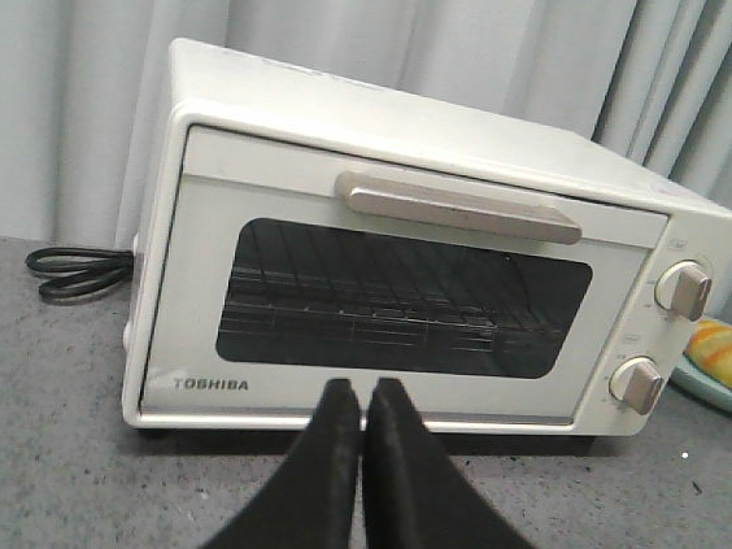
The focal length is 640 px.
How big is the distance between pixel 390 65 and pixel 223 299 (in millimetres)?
339

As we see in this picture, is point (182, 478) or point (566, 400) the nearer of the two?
point (182, 478)

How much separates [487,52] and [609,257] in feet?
0.95

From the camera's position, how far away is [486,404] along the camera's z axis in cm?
42.7

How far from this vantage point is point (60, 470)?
1.170 ft

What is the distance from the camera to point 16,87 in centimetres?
52.4

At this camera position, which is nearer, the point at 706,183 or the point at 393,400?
the point at 393,400

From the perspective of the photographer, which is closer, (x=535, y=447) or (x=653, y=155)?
(x=535, y=447)

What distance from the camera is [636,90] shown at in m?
0.70

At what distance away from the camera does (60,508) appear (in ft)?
1.10

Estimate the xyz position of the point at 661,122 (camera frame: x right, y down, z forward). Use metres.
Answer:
(0.351, -0.181, 0.758)

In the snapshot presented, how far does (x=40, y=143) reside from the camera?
0.55 m

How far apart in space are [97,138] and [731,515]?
58.4 cm

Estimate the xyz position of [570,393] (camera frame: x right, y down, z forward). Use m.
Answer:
(0.140, 0.081, 0.444)

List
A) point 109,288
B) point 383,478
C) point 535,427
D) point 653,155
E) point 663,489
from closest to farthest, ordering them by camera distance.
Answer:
point 383,478 → point 535,427 → point 663,489 → point 109,288 → point 653,155

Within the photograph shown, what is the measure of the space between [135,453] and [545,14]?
0.54 metres

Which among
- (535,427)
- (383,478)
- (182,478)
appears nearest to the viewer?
(383,478)

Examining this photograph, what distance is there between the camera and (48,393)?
408 millimetres

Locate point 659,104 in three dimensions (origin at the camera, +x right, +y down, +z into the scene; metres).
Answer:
(0.332, -0.192, 0.720)

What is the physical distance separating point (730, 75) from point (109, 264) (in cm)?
70.8

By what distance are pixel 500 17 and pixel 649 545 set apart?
0.45 m

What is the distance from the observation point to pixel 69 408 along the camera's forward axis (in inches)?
15.77

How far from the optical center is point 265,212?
327 millimetres
